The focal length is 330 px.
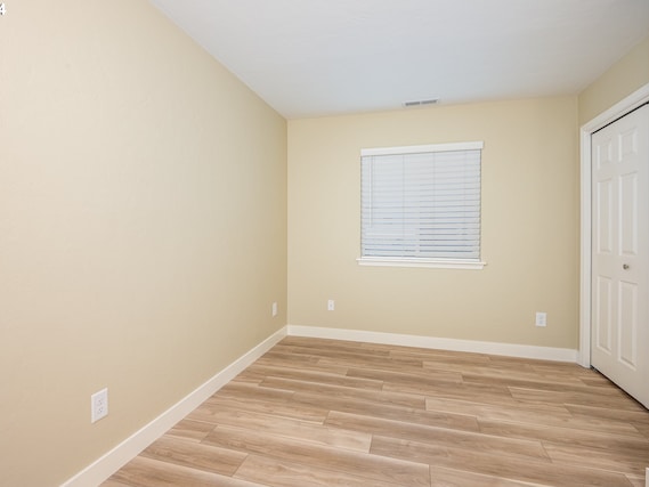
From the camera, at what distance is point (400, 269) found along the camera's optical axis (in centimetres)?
354

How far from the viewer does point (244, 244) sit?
2888mm

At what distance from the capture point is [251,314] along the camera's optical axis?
3.03 m

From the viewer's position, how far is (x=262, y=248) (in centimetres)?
324

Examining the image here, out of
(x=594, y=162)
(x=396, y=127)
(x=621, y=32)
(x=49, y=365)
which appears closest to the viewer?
(x=49, y=365)

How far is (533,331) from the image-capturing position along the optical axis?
3.21 m

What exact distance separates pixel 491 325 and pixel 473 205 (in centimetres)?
120

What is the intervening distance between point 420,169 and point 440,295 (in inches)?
52.0

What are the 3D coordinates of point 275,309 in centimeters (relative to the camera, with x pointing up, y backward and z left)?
(-71, -355, 53)

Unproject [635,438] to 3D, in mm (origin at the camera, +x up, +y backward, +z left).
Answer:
(-1111, -1924, -1773)

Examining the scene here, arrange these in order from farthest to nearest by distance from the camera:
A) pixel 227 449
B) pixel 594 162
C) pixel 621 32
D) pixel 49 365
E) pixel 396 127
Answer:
pixel 396 127 > pixel 594 162 > pixel 621 32 > pixel 227 449 > pixel 49 365

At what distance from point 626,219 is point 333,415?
2537 millimetres

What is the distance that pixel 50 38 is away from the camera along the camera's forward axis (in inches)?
52.6

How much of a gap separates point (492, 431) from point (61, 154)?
2.65 meters

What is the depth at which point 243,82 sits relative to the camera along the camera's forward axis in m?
2.83

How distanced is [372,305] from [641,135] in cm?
254

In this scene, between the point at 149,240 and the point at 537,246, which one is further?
the point at 537,246

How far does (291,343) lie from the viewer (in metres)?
3.57

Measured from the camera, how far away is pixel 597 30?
212 cm

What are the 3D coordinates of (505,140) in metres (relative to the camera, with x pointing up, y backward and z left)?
(0.99, -3.23, -1.74)

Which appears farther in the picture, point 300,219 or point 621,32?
point 300,219

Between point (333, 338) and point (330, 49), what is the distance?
279cm

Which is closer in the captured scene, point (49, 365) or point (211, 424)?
point (49, 365)
